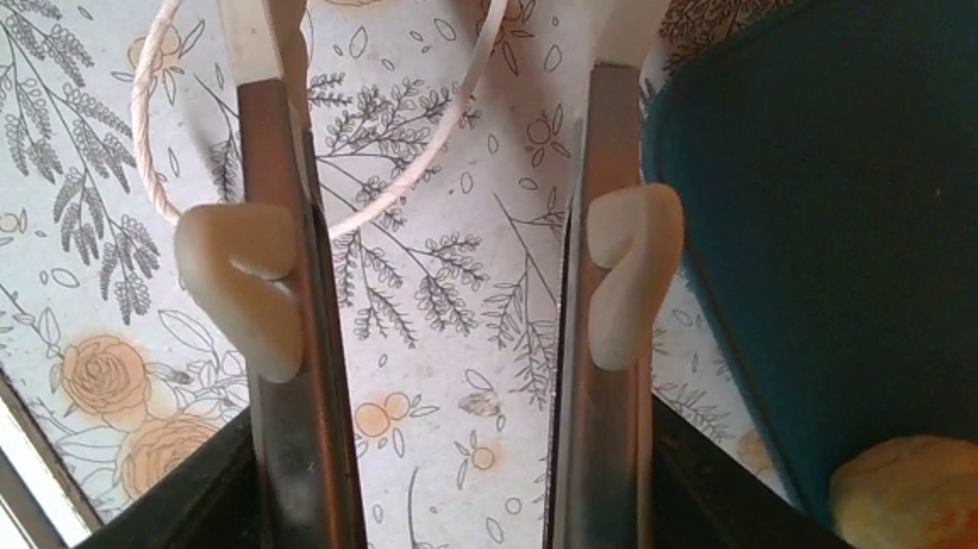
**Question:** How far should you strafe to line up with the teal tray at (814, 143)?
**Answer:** 12.7 centimetres right.

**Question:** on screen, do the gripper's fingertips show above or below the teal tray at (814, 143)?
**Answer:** Below.

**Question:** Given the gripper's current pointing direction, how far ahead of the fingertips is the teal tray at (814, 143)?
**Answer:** About 14.0 centimetres.

